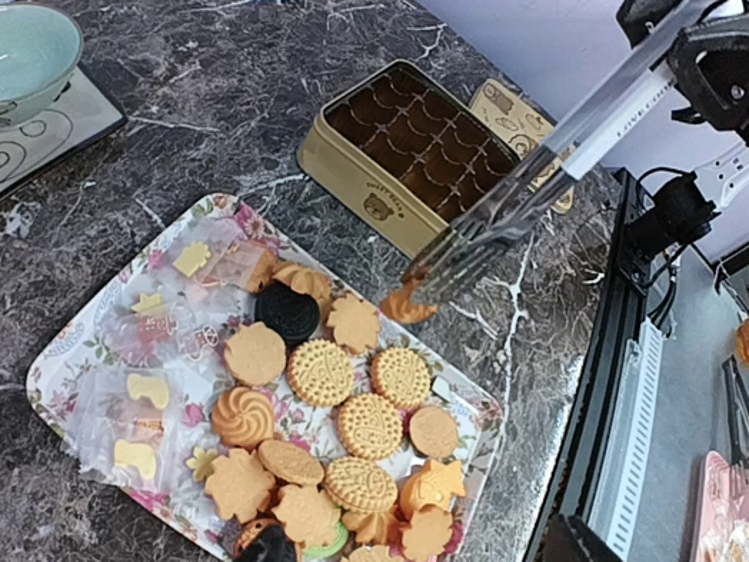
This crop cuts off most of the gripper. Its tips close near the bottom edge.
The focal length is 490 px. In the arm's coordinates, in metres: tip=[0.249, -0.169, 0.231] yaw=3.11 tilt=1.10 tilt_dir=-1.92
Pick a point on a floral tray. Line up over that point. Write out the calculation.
Floral tray: pixel (76, 351)
Spot straight below the gripper: (237, 555)
Offset right in the image ~ -0.117 m
Offset up in the image ~ 0.101 m
Image right, in the arm's axes = (cos(yaw), sin(yaw)) = (cos(3.11), sin(3.11)) = (-1.000, 0.032)
Image up, in the arm's axes = (-sin(yaw), cos(yaw)) = (-0.032, -1.000)
Move = offset right * image right + offset up * image up = -0.117 * (-1.000, 0.032) + 0.101 * (-0.032, -1.000) = (0.114, -0.105) m
Goal = tip + move = (0.249, -0.169) + (0.114, -0.105) = (0.363, -0.274) m
Distance to move = sqrt(0.114**2 + (-0.105)**2) = 0.155 m
Lined up already (within 0.02 m)? 0.155 >= 0.02, so no
